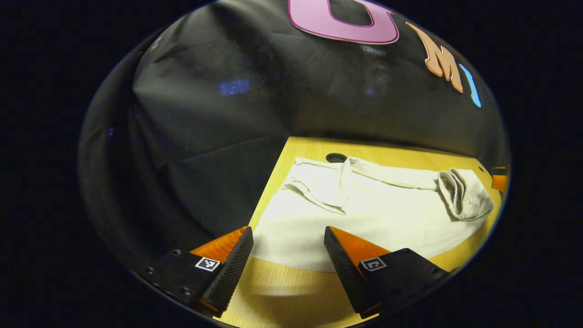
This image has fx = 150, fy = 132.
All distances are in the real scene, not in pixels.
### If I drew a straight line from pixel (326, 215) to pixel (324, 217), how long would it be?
~0.004 metres

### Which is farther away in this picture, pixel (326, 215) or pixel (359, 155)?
Pixel (359, 155).

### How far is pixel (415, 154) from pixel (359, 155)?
Close to 0.243 metres.

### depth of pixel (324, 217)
Roughly 0.196 metres from the viewpoint.

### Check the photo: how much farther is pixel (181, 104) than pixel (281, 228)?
It's 0.121 metres farther away.

